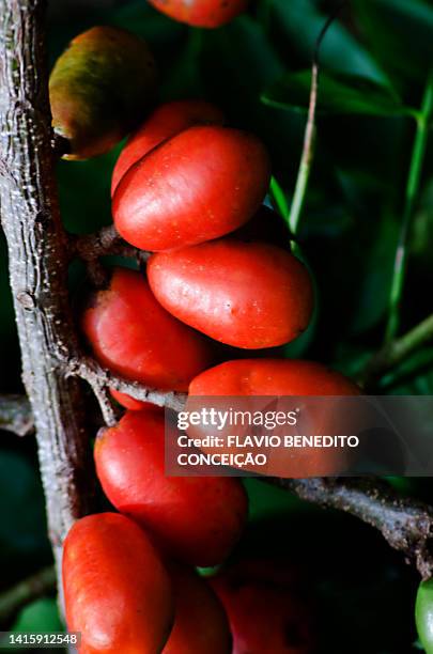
Query: how wide is the oval shaped fruit at (280,387), more than 1 centimeter? Format: JSON
Result: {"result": true}
Query: Please tell me how long the green leaf at (336,95) is. Answer in centimetres. Format: JSON
Result: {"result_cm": 4.1}
Query: How long is it, the red fruit at (271,378), in centimetres? Format: JSON
Result: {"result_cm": 3.3}
